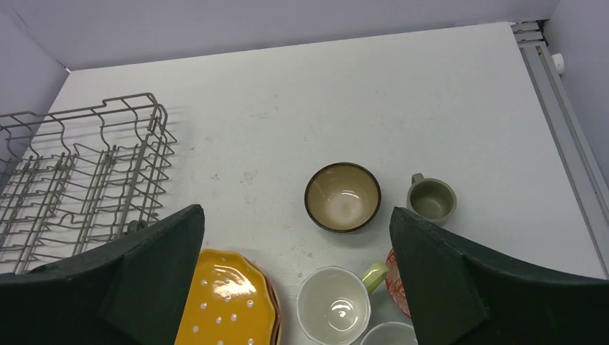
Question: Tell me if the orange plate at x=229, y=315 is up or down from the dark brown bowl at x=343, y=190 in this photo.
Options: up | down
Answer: down

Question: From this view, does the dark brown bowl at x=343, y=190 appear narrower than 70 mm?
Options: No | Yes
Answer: No

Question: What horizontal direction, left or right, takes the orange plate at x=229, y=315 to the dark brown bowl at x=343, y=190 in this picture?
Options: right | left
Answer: right

